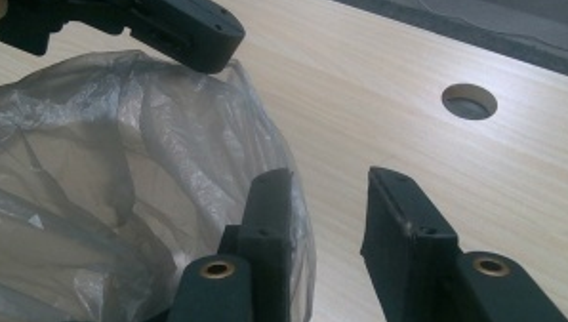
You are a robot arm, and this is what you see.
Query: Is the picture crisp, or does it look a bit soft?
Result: A bit soft and grainy
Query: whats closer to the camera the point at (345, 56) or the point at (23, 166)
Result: point at (23, 166)
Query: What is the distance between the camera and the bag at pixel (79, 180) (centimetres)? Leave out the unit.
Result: 16.8
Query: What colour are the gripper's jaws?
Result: Black or very dark grey
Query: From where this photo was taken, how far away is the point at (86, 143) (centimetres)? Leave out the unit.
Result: 16.6
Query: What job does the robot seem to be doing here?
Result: Possibly handling a plastic bag or bin liner
